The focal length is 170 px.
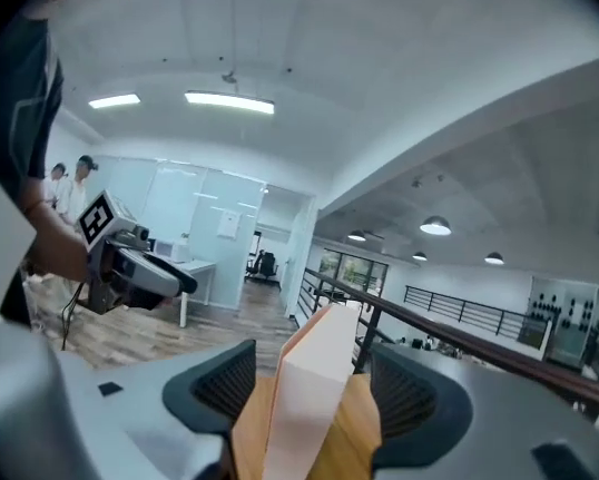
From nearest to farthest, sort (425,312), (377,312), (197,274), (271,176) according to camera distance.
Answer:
1. (377,312)
2. (197,274)
3. (271,176)
4. (425,312)

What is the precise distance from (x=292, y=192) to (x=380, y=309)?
2.583 metres

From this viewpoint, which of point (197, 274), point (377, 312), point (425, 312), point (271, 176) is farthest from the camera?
point (425, 312)

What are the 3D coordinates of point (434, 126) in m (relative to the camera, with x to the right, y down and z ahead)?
(0.867, -0.787, 0.819)

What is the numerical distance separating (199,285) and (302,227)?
2145mm

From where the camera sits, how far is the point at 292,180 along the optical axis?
10.099ft

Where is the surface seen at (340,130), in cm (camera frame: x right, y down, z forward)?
(69.6, -199.3, 275.8)

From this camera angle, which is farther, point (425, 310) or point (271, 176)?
point (425, 310)

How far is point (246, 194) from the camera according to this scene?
2915mm

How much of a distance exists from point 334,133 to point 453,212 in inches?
145.87

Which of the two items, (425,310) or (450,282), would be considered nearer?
(450,282)

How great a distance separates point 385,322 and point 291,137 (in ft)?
26.600

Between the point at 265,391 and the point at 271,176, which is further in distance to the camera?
the point at 271,176

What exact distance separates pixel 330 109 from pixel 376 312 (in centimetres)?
287.7

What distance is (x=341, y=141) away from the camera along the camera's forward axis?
2918 mm

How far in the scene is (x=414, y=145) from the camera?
3.281 ft

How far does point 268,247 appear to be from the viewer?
5945mm

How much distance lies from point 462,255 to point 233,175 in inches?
281.01

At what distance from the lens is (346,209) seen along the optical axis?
224.36 inches

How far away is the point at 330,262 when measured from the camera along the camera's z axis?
269.56 inches

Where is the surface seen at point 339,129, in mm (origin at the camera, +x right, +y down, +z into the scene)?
(671, -1999, 2736)

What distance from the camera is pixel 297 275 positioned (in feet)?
9.827

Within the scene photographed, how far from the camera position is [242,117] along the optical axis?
110.37 inches
